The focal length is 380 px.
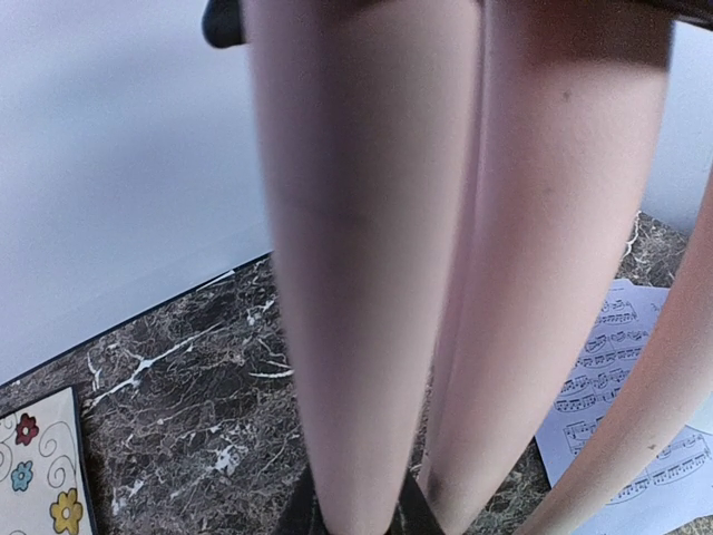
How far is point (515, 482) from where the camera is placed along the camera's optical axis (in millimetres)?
248

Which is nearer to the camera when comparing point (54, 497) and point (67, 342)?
point (54, 497)

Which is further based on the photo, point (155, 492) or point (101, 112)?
point (101, 112)

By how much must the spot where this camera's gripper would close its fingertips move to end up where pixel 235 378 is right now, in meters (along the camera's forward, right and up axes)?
(0.269, -0.114, -0.055)

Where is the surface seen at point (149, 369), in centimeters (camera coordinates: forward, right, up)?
(37.5, -21.8, -11.1)

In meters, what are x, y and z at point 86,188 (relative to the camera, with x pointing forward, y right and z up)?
(0.361, -0.299, 0.092)

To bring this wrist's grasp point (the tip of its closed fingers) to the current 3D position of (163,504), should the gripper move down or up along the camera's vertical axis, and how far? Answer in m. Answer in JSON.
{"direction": "down", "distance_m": 0.145}

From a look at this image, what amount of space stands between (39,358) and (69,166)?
0.274 metres

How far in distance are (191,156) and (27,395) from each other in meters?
0.372

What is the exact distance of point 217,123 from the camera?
42.0 cm

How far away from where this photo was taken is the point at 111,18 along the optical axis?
0.949 ft

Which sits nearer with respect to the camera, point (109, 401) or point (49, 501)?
point (49, 501)

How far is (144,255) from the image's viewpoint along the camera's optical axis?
17.37 inches

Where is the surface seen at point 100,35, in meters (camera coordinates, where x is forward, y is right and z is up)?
(0.292, -0.260, 0.246)

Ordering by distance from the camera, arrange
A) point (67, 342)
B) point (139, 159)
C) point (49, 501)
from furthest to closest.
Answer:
point (67, 342) > point (139, 159) > point (49, 501)

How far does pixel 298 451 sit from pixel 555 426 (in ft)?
0.725

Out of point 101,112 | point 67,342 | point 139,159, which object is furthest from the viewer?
point 67,342

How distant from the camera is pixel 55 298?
38.8 centimetres

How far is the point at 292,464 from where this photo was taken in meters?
0.285

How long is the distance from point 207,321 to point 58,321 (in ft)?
0.719

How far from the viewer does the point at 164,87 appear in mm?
363

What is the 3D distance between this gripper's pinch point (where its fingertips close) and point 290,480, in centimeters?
22.0

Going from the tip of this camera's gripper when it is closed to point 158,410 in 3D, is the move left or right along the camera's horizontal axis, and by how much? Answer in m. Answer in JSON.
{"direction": "left", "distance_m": 0.191}

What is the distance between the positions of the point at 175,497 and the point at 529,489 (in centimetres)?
28.9

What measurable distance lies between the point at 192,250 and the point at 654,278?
62.2cm

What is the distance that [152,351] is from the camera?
15.57 inches

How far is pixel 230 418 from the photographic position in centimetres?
32.4
